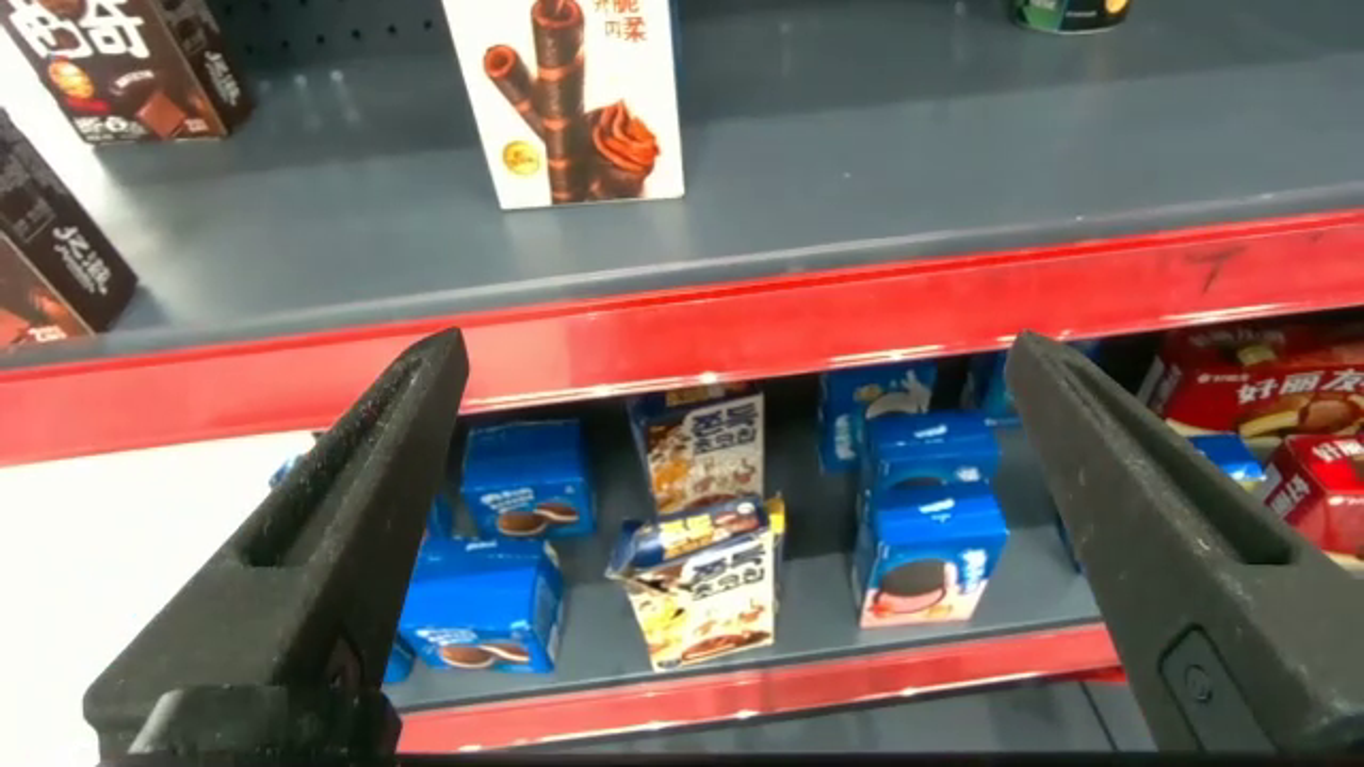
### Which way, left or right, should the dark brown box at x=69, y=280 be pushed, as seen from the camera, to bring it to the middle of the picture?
right

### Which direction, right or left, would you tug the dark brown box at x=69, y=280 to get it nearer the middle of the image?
right

